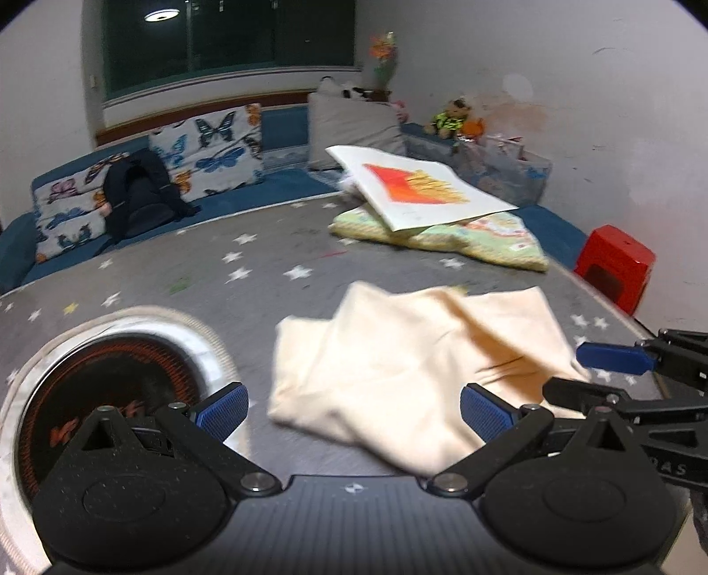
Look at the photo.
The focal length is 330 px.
**Question:** Tell me which of the folded green patterned quilt near (465, 235) and the round recessed burner near (111, 389) is more distant from the lens. Use a full sentence.
**Answer:** Comparing the round recessed burner near (111, 389) and the folded green patterned quilt near (465, 235), the more distant object is the folded green patterned quilt.

**Question:** Tell me which of the cream garment near (412, 367) and the surface at (182, 211) is more distant from the lens. Use a full sentence.
**Answer:** Comparing the surface at (182, 211) and the cream garment near (412, 367), the more distant object is the surface at (182, 211).

**Question:** Tell me which of the grey star-patterned table near (266, 257) and the red stool near (615, 266) is more distant from the lens. Use a full sentence.
**Answer:** Comparing the red stool near (615, 266) and the grey star-patterned table near (266, 257), the more distant object is the red stool.

**Question:** Tell me which of the surface at (532, 84) and the surface at (134, 388) is more distant from the lens. Use a full sentence.
**Answer:** Comparing the surface at (134, 388) and the surface at (532, 84), the more distant object is the surface at (532, 84).

**Question:** Tell me which of the surface at (219, 524) and the surface at (176, 423) is more distant from the lens. Use a full sentence.
**Answer:** Comparing the surface at (176, 423) and the surface at (219, 524), the more distant object is the surface at (176, 423).

**Question:** Tell me which of the surface at (199, 366) and the surface at (102, 185) is more distant from the lens. Use a full sentence.
**Answer:** Comparing the surface at (102, 185) and the surface at (199, 366), the more distant object is the surface at (102, 185).

**Question:** dist the surface at (199, 366) to the folded green patterned quilt near (465, 235)? Use a full sentence.
**Answer:** A string stretched from the surface at (199, 366) to the folded green patterned quilt near (465, 235) would measure 35.2 cm.

